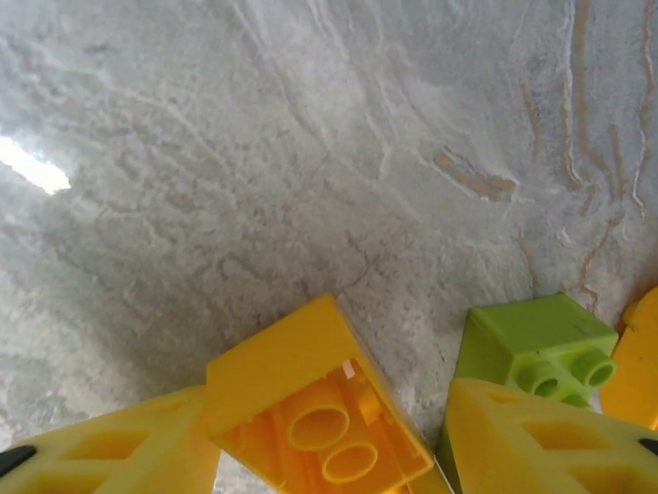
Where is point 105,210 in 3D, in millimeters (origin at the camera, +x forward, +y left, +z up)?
(71, 40, 7)

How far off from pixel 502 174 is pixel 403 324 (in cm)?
4.4

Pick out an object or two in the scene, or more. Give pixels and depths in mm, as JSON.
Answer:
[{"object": "lime green lego", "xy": [531, 341], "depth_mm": 97}, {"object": "orange-yellow lego", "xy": [276, 362], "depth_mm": 79}]

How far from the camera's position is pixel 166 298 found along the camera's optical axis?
8.3 centimetres

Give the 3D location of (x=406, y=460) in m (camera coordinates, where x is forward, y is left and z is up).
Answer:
(0.095, -0.018, -0.051)

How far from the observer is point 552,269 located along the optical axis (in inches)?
4.33

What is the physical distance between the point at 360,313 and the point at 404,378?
0.097 ft

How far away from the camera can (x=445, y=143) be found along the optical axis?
0.083 m

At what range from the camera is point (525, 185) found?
94 millimetres

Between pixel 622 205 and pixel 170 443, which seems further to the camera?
pixel 622 205

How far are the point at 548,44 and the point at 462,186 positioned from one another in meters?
0.032

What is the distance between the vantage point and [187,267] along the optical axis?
0.081m

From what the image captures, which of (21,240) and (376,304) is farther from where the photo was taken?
(376,304)

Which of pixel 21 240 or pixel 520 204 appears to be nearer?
pixel 21 240

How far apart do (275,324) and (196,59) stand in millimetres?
55

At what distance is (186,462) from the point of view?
0.072 meters

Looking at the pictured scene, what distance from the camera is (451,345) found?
0.113 meters

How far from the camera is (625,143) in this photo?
96mm
